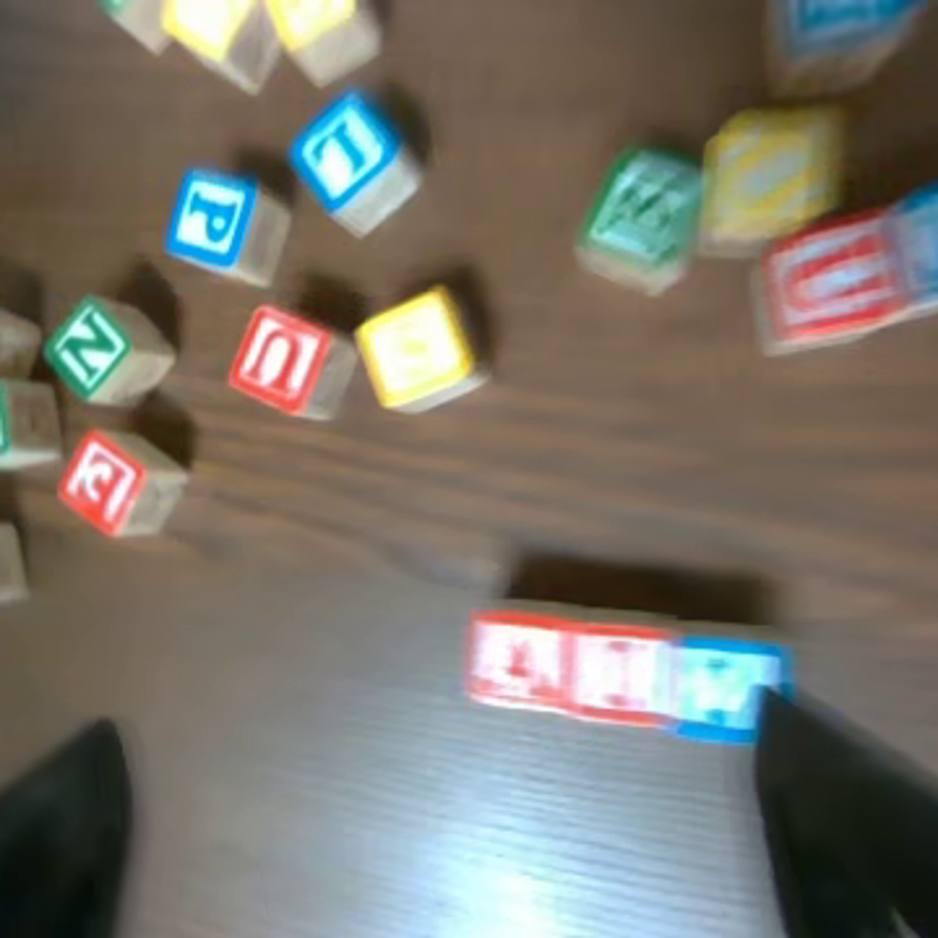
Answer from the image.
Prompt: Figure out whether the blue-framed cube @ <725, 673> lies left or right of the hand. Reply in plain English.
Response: It's right for the blue-framed cube @ <725, 673>.

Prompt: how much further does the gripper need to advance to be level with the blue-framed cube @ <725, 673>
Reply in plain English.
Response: Close to 130mm.

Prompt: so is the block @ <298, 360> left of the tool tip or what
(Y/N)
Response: Y

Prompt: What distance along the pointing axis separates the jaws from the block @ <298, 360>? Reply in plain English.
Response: 208mm along the approach axis.

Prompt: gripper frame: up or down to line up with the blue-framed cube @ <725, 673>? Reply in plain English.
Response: Shift down.

